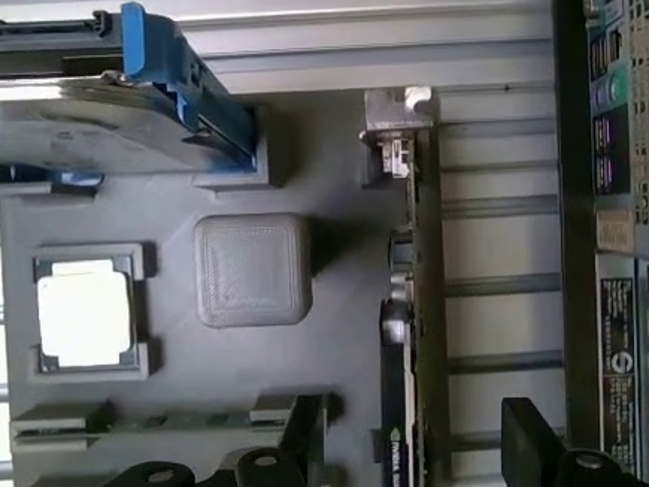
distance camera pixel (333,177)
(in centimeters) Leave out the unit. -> 29.1
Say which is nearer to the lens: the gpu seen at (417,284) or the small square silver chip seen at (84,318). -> gpu
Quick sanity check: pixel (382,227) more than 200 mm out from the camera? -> Yes
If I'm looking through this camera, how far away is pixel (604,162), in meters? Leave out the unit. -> 0.254
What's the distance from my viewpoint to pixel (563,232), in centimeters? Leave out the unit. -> 27.1
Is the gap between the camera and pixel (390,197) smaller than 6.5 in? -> No
